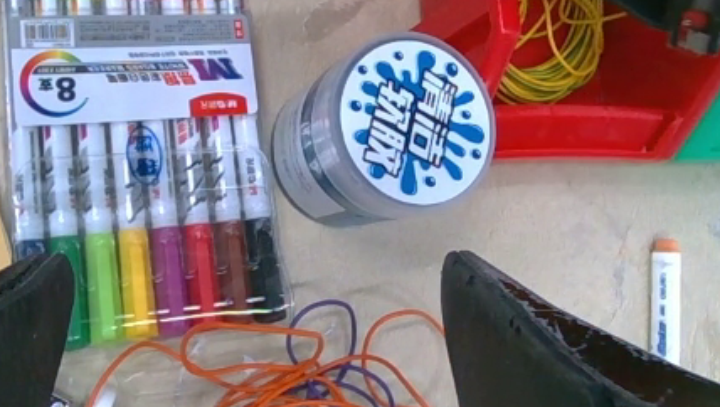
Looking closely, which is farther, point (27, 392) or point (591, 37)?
point (591, 37)

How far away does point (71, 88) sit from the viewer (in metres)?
0.260

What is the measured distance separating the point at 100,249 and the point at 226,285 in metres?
0.049

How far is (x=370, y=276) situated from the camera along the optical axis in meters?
0.316

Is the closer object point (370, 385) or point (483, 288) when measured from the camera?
point (483, 288)

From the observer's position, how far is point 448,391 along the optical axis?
325mm

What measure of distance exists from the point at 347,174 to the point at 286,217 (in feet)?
0.219

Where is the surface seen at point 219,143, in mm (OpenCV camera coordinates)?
(-56, -24, 281)

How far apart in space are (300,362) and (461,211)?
102mm

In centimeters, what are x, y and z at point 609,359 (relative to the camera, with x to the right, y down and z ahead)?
(3.1, 1.9, 9.5)

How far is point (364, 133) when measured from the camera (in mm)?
244

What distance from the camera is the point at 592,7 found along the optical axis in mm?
360

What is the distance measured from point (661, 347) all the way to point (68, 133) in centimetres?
29.4

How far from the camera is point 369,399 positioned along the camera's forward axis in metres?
0.309

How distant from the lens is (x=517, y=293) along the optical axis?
4.74 inches

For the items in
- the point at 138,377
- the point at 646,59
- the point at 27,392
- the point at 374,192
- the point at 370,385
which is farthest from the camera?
the point at 646,59

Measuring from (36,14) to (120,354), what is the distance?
0.134 m

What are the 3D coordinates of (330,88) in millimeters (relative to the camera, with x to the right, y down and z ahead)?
(-11, -40, 246)

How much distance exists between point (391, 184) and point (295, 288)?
0.079 meters

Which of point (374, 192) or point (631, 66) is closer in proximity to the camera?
point (374, 192)

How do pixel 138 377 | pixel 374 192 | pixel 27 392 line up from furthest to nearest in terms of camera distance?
pixel 138 377
pixel 374 192
pixel 27 392

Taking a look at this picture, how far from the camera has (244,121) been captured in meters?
0.286

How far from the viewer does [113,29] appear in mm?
268
